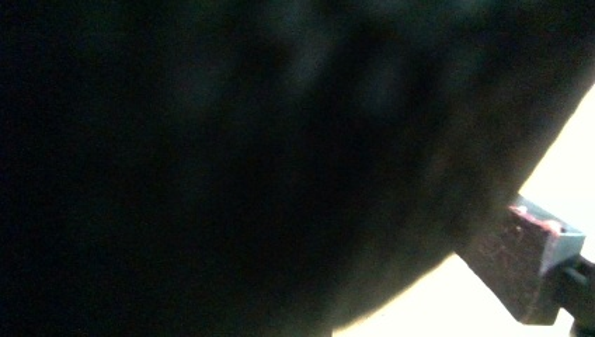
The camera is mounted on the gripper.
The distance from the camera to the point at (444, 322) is 18.2 cm.
